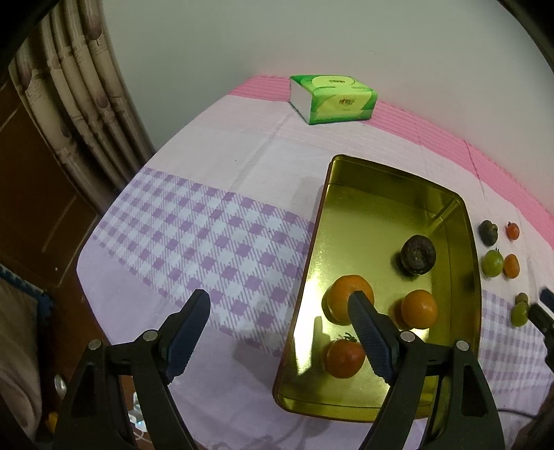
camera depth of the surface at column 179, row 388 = 13.9 centimetres
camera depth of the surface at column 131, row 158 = 81.7 centimetres
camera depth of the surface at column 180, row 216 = 22.9 centimetres
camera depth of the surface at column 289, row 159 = 27.2 centimetres
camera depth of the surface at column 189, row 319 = 8.5 centimetres
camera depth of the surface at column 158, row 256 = 20.5 centimetres
